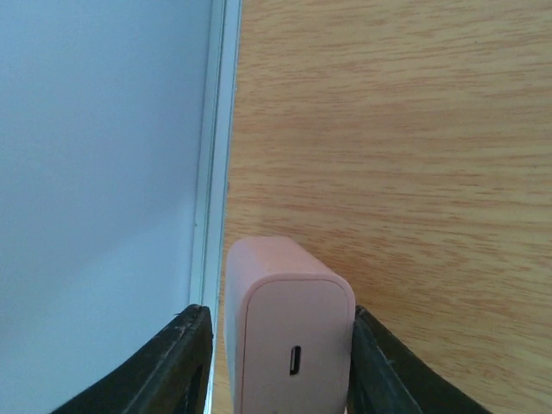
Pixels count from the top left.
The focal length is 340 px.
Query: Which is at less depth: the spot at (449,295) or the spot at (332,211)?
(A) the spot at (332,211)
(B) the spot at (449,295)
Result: (B) the spot at (449,295)
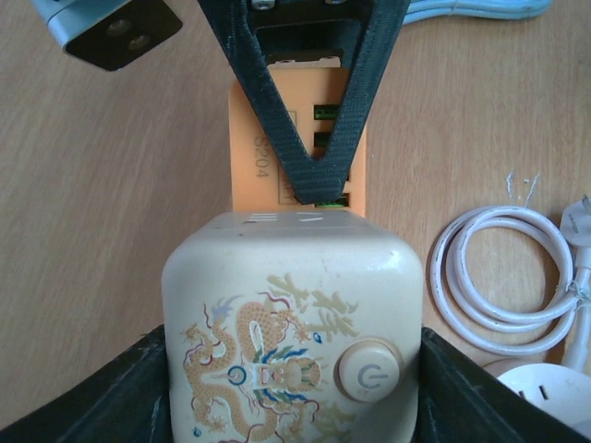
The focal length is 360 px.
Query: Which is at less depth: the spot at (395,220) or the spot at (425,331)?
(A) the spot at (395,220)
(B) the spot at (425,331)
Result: (B) the spot at (425,331)
